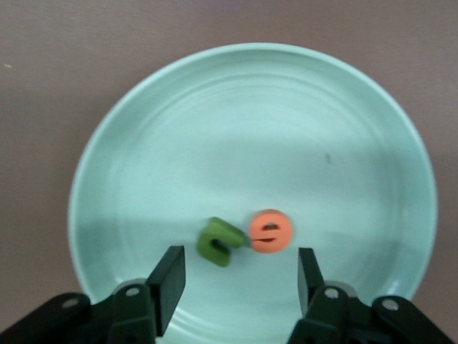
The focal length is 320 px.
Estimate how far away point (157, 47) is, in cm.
17.5
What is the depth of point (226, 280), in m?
0.198
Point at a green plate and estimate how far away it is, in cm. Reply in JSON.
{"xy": [245, 115], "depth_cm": 18.0}
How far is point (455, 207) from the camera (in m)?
0.208
